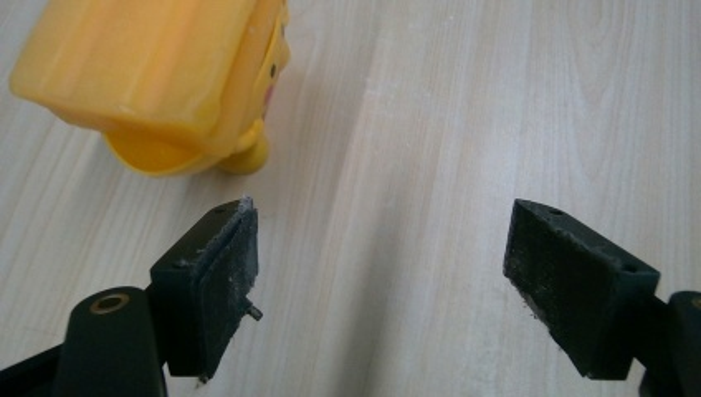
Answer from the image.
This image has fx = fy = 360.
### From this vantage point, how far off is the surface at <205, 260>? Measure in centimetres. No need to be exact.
Close to 7 cm.

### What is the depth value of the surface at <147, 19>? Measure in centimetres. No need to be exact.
Depth: 12 cm.

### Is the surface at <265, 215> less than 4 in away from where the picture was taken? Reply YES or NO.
NO.

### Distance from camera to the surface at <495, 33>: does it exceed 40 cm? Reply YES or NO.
NO.

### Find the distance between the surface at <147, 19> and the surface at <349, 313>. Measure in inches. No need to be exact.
Somewhere around 6 in.

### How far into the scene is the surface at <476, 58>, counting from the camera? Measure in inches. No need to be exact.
8 in from the camera.

